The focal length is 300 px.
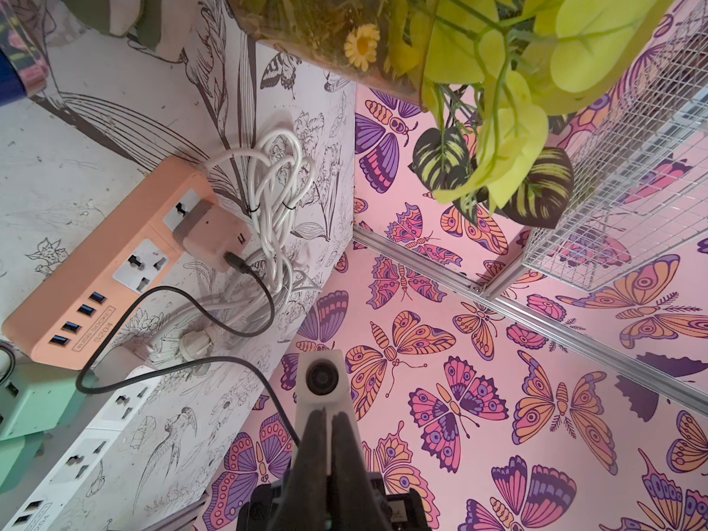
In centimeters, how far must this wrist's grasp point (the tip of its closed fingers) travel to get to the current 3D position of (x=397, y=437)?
70.4

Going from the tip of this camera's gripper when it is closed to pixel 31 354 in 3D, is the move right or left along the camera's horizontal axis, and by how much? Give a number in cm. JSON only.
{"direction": "left", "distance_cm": 18.7}

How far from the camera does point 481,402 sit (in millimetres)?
745

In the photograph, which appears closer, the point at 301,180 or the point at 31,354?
the point at 31,354

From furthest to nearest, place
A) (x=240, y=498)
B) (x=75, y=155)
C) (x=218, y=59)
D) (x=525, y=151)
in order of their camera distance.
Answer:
(x=240, y=498) > (x=218, y=59) > (x=75, y=155) > (x=525, y=151)

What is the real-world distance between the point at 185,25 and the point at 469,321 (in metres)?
0.814

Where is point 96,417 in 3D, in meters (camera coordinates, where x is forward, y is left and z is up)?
(0.231, 0.213, -0.118)

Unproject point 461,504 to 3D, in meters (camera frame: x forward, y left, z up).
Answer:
(0.665, -0.226, -0.476)

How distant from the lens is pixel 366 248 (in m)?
0.913

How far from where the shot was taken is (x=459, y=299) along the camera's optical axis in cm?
84.9

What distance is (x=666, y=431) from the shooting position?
73.0 centimetres

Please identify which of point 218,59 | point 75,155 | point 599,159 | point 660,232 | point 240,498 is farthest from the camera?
point 240,498

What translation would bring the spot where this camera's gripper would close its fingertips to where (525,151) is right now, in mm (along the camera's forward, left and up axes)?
(52, -89, 100)

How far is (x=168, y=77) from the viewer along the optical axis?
0.657 ft

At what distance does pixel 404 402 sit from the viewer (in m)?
0.743

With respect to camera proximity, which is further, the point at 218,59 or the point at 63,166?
the point at 218,59

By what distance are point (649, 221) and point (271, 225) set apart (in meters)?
0.570

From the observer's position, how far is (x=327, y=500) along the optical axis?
71 millimetres

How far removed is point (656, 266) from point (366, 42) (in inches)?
24.83

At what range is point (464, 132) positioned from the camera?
0.282 meters

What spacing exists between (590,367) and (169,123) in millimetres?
972

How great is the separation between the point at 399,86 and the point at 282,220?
25.5 cm

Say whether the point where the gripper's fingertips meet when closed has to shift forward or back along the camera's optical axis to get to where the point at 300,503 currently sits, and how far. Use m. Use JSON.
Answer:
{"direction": "back", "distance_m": 0.035}

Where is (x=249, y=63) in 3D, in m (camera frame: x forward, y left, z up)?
(0.261, 0.096, 0.173)

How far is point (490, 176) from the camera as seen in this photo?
0.415 feet

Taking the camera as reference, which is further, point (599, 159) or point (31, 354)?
point (599, 159)

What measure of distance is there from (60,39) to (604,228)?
2.280 feet
